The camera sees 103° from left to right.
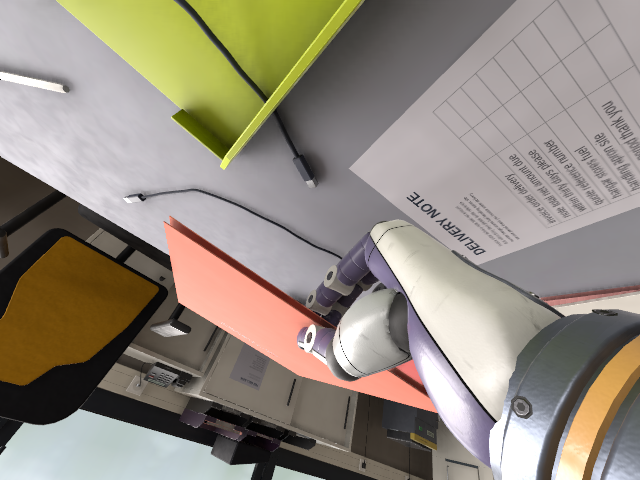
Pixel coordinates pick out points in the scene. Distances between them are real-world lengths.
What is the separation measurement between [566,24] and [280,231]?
0.33m

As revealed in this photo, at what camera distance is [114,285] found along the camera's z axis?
1.07 metres

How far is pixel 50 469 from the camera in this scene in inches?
48.24

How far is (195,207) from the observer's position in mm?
384

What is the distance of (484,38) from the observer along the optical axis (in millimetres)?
168

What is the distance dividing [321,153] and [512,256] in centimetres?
25.4

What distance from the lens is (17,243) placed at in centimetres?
137.5

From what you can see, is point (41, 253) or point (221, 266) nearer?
point (221, 266)

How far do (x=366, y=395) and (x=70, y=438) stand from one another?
2420 millimetres

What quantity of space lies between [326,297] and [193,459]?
83.97 inches

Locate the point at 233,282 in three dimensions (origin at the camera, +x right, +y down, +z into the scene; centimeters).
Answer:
(-5.9, 2.9, 17.4)

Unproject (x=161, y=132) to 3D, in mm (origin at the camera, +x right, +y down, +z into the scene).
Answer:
(-184, -125, 294)

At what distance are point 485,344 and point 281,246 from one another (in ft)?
1.16

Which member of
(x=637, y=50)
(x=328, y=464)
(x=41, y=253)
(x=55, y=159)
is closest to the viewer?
(x=637, y=50)

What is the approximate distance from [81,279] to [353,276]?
128.8 centimetres

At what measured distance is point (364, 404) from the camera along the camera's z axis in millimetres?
2715

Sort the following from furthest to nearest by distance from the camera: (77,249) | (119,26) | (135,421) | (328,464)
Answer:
(328,464)
(135,421)
(77,249)
(119,26)

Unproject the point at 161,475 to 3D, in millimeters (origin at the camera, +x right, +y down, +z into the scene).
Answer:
(-927, 1377, 1483)

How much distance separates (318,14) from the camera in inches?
7.01

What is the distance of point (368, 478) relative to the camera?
2437 mm

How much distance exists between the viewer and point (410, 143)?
0.23m

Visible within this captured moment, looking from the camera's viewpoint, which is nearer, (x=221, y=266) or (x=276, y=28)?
(x=221, y=266)
